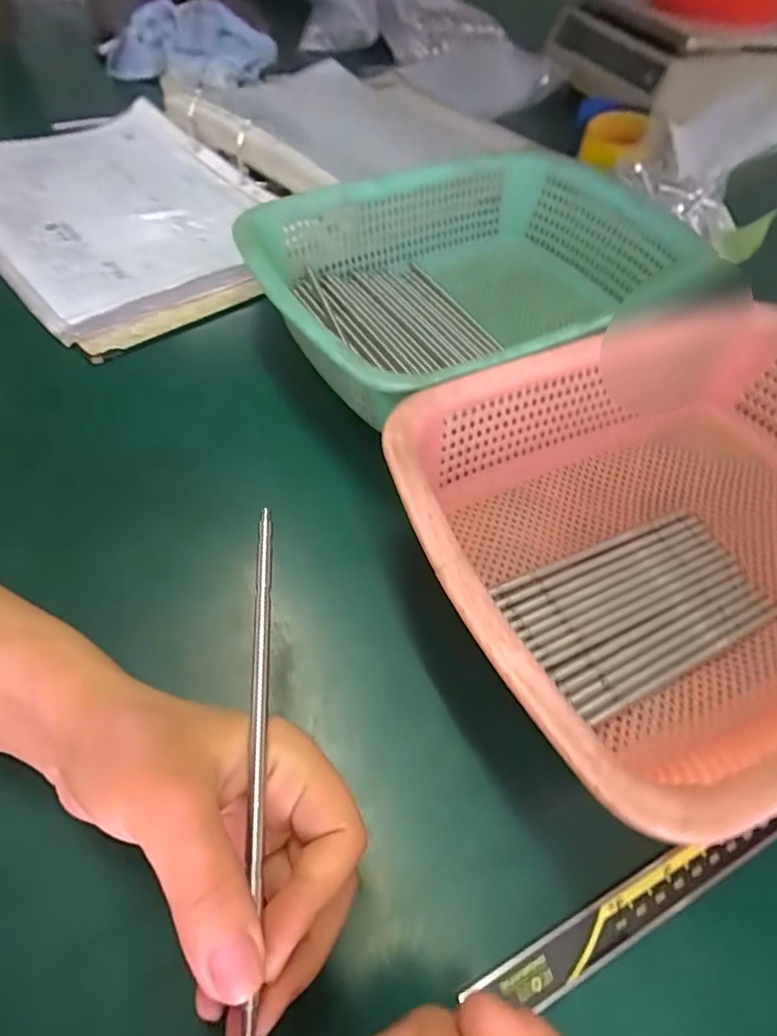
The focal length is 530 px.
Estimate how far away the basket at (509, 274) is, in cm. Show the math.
Opposite edges: (303, 351), (648, 197)
Real span ≈ 28.6 cm
Apparent span = √((648 - 303)² + (351 - 197)²) = 378 px
Depth = focal length · real span / apparent span = 530 · 28.6 / 378 = 40.1 cm
